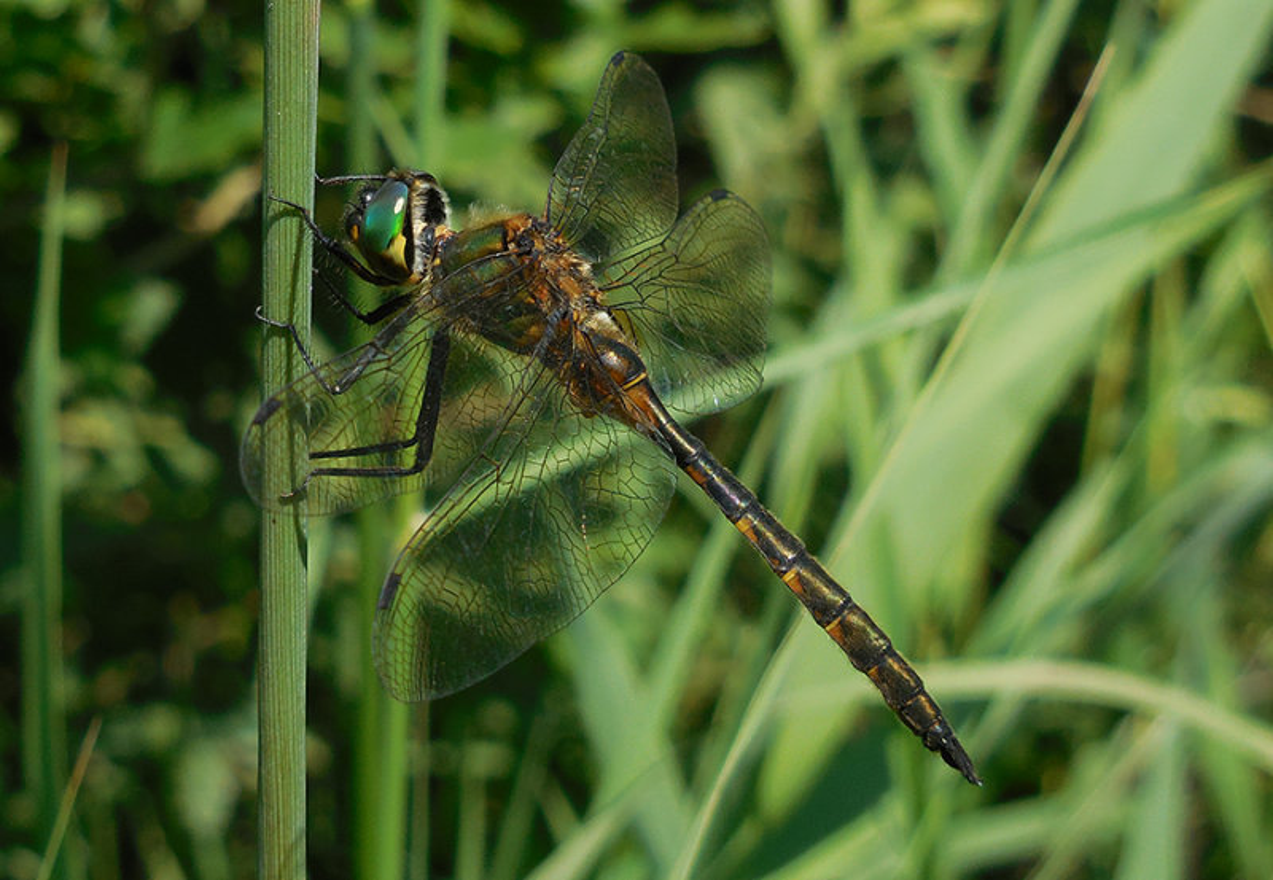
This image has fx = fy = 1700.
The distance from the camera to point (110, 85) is 13.1 centimetres.
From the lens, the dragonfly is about 10.5 centimetres away.
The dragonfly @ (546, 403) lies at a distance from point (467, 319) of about 0.8 centimetres.
